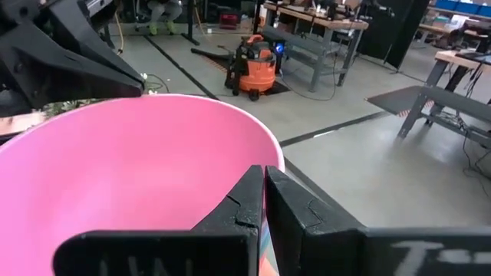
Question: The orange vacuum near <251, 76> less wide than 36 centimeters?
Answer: No.

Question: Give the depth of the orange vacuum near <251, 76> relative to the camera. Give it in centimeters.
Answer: 280.7 centimeters.

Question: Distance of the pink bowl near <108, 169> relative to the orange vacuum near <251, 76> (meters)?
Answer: 2.727 meters.

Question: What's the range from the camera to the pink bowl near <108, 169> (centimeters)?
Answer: 18.5 centimeters.

